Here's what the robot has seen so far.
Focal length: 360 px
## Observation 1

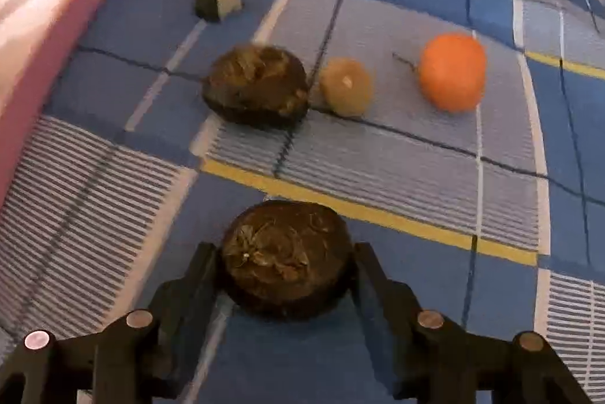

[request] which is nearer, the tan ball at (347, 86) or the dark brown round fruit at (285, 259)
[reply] The dark brown round fruit is in front.
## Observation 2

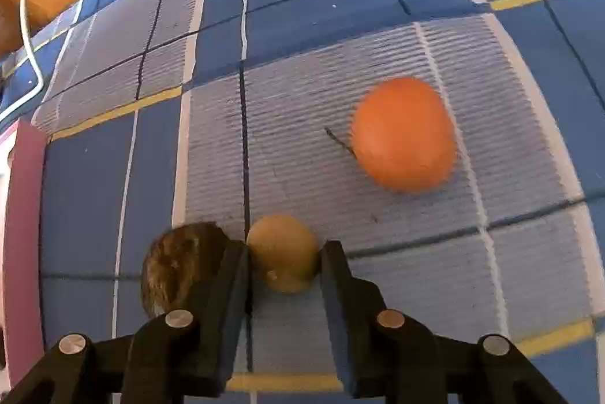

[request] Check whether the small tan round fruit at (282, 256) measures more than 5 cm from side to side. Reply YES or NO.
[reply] NO
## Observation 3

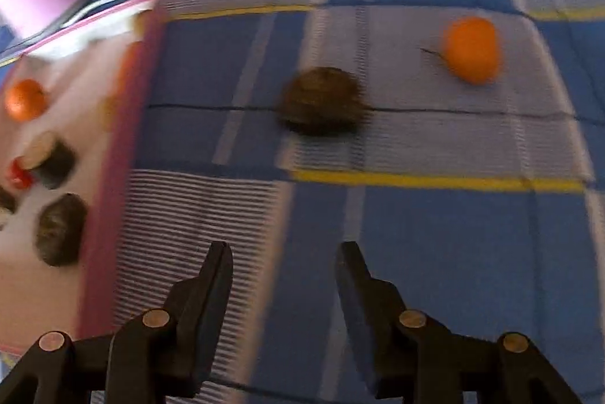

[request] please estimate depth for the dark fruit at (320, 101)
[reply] Looks like 18.2 cm.
